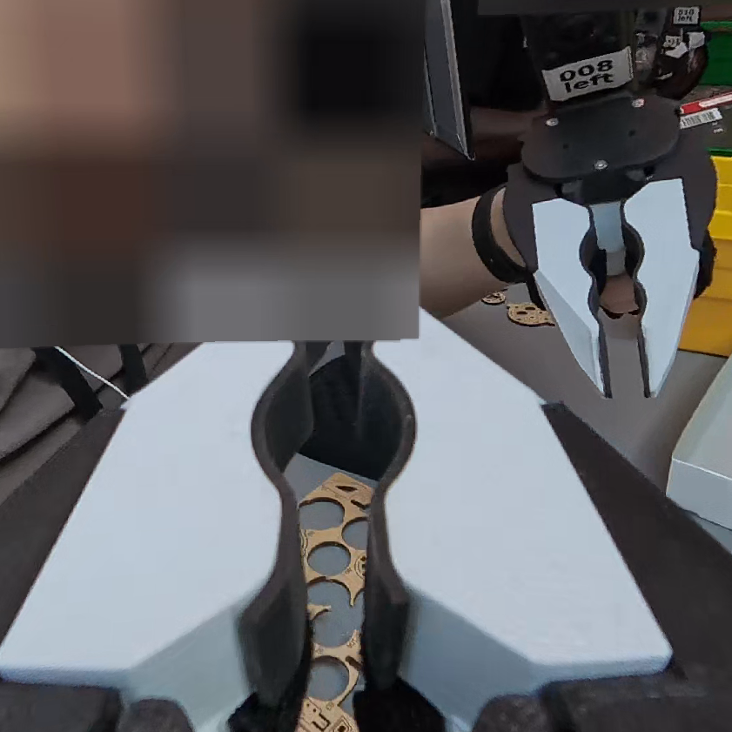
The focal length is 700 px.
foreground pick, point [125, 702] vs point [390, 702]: point [125, 702]
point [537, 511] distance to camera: 8 cm
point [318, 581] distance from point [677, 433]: 27 cm
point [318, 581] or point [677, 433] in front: point [318, 581]
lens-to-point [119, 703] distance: 6 cm
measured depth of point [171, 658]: 7 cm
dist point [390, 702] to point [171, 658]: 29 cm
